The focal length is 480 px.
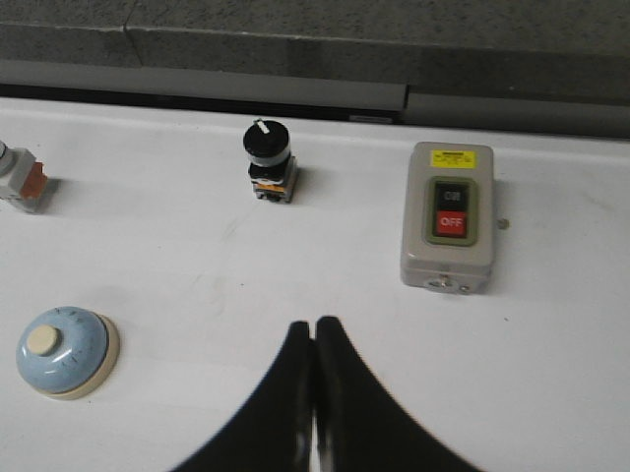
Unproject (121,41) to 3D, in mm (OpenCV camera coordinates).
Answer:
(-150, -144, 386)

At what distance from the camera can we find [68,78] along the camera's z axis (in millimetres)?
458

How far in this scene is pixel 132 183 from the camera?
0.425 metres

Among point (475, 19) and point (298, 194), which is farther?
point (298, 194)

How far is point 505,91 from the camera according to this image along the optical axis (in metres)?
0.389

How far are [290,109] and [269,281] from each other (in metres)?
0.168

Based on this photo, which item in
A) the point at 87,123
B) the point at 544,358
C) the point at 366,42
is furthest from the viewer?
the point at 87,123

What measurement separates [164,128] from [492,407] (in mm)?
355

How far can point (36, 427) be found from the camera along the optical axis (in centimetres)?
33.0

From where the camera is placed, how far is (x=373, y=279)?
36.4 centimetres

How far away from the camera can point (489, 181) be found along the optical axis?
1.112 feet

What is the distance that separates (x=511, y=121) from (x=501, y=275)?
141 mm

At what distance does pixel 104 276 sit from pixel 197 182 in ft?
0.350

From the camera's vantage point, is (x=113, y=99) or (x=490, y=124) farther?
(x=113, y=99)

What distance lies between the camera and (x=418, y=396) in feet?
1.055

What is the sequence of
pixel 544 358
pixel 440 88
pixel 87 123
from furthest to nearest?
pixel 87 123 → pixel 440 88 → pixel 544 358

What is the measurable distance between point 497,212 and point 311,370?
33.1 cm

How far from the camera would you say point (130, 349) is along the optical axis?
1.155ft

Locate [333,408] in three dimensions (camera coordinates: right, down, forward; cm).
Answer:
(0.3, 2.9, 7.7)

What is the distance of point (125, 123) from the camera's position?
1.503 ft

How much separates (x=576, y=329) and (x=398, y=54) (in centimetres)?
23.0

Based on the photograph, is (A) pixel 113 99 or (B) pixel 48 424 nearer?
(B) pixel 48 424

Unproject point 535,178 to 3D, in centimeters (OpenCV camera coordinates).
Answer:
(18.1, -3.7, 39.6)
